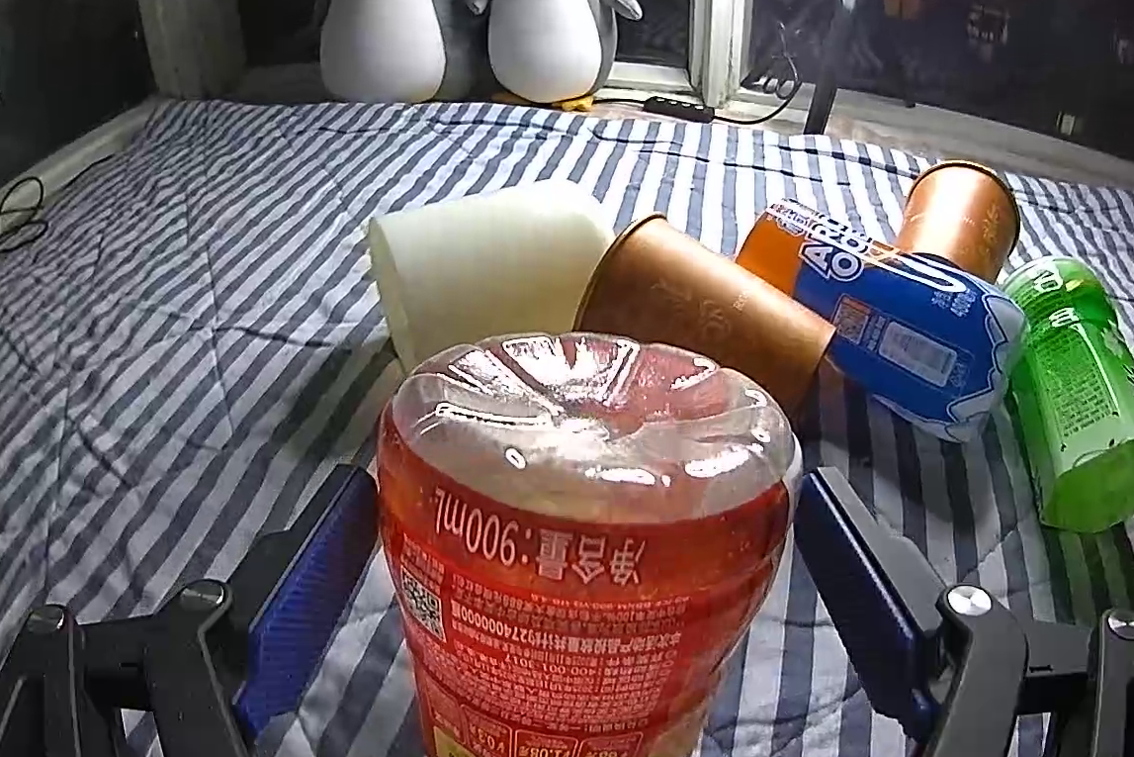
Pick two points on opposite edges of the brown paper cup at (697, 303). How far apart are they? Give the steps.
Actual span ≈ 8.7 cm
Opposite edges: (599, 263), (822, 356)
Span in the image = √((822 − 599)² + (356 − 263)²) = 242 px
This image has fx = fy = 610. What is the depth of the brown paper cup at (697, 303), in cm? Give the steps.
Depth = focal length × actual span ÷ span in the image = 610 × 8.7 ÷ 242 = 21.9 cm
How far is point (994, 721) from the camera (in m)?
0.05
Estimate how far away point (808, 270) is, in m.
0.24
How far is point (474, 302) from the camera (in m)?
0.23
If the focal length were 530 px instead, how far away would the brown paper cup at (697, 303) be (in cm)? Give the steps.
Depth = focal length × actual span ÷ span in the image = 530 × 8.7 ÷ 242 = 19.1 cm
